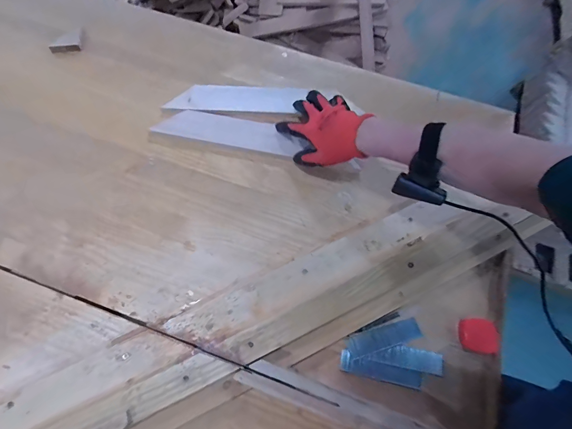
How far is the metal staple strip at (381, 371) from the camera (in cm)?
44.8
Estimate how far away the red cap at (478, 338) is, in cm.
46.0
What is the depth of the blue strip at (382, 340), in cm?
45.9
